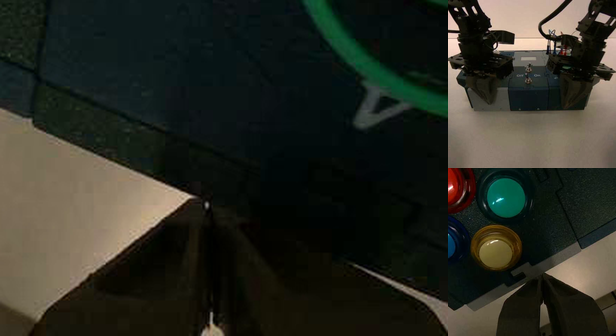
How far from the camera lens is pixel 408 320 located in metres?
0.084

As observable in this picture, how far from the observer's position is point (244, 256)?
0.109 meters

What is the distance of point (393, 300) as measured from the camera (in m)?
0.088

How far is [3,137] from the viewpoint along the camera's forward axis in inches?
9.01

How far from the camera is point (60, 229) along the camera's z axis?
0.809 ft

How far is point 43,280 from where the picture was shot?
265 mm

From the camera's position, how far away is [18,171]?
23.6cm
